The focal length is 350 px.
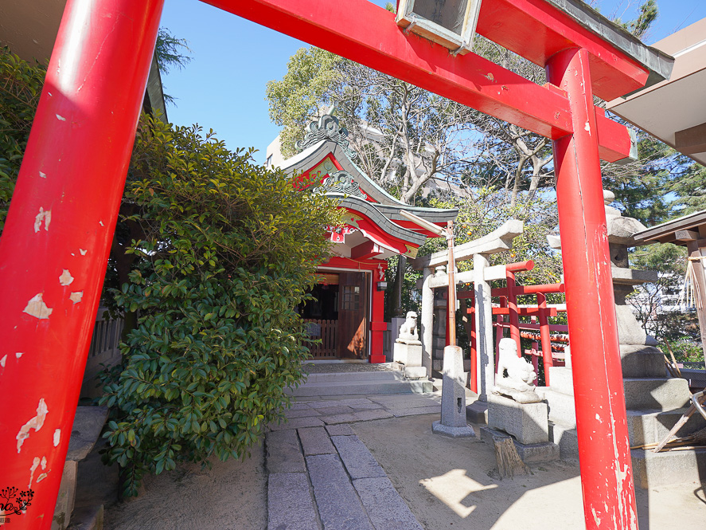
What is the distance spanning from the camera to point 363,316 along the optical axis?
9.48 metres

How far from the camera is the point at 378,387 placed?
7.15 m

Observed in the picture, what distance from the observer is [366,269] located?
9449 mm

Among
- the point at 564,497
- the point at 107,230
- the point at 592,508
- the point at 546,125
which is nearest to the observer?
the point at 107,230

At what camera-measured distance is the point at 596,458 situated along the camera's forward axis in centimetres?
215

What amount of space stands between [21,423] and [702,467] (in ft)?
19.7

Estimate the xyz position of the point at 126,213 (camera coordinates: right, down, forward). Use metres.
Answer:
(-2.06, -0.46, 3.13)

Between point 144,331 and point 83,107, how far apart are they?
5.77 ft

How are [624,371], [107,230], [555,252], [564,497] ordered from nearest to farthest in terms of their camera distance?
[107,230] → [564,497] → [624,371] → [555,252]

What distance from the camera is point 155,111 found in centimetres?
333

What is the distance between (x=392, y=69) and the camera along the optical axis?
7.11 ft

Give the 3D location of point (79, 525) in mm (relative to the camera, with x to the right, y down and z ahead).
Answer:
(-1695, 1613, 2132)

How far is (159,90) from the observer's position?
3274 mm

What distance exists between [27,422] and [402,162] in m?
17.5

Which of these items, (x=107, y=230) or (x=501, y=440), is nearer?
(x=107, y=230)

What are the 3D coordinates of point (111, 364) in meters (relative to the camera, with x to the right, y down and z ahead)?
(-3.43, 1.41, 4.89)

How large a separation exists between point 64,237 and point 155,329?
1.56 meters

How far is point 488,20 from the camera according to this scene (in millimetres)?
2444

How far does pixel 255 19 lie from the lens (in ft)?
5.96

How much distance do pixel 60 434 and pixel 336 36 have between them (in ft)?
7.03

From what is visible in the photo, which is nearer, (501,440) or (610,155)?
(610,155)

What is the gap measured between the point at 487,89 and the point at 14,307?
2600mm

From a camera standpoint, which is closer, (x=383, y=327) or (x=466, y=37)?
(x=466, y=37)
